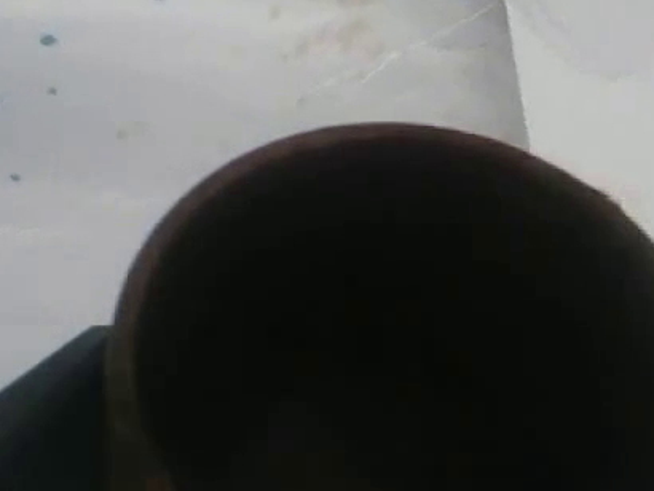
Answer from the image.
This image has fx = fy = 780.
Between point (426, 209) and point (104, 290), the one that lies farther from the camera is point (104, 290).
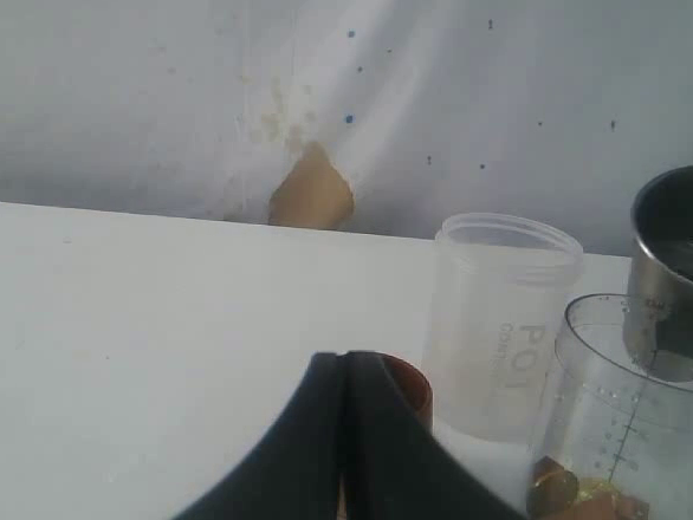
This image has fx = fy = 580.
Between point (232, 292) and point (454, 49), the one that lies farther from the camera is point (454, 49).
